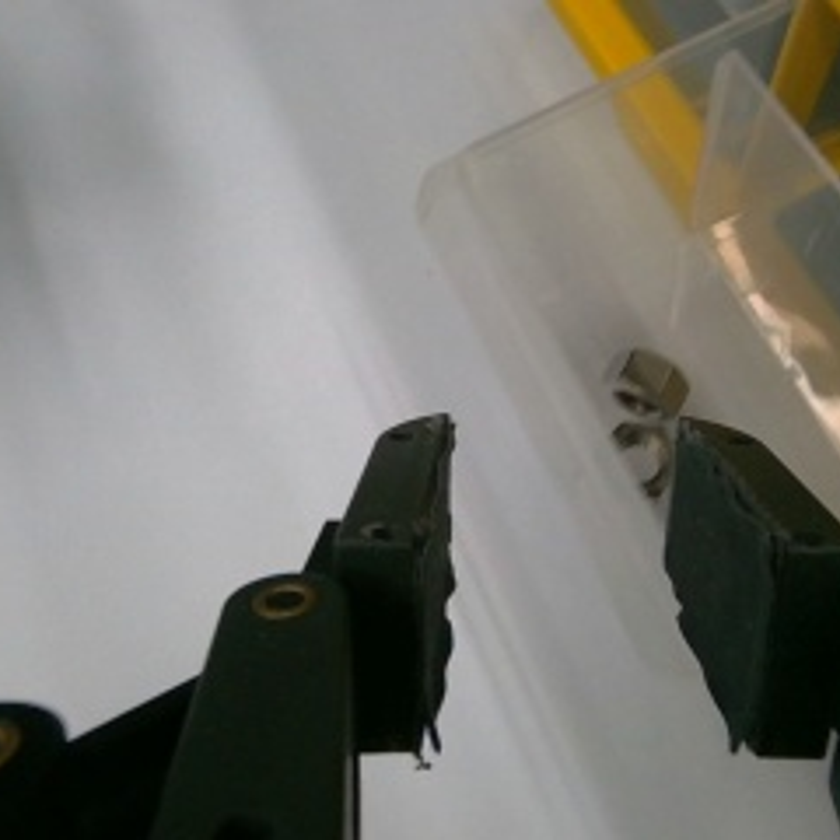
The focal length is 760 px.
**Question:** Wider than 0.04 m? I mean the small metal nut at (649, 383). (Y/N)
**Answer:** N

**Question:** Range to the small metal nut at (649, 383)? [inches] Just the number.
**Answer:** 9.7

